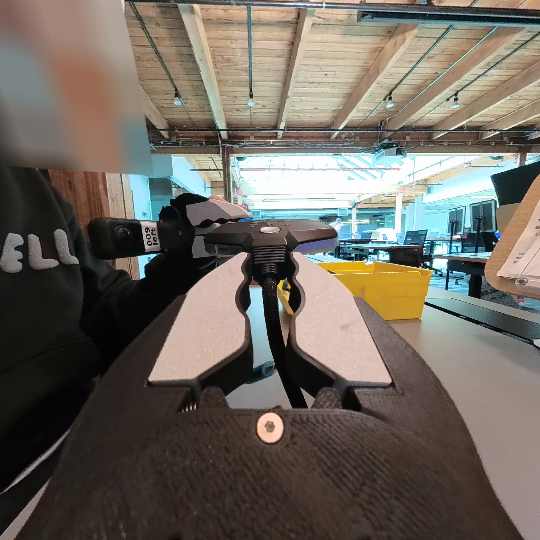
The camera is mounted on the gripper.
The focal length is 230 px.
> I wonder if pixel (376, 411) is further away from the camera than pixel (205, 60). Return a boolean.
false
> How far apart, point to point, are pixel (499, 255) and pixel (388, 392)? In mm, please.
about 464 millimeters
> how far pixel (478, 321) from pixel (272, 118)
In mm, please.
about 5465 millimeters
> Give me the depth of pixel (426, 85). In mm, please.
about 3885 millimeters
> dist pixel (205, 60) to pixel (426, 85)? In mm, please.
about 3682 millimeters
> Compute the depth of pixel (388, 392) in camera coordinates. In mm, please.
about 61 millimeters
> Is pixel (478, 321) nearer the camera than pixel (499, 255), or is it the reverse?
pixel (499, 255)
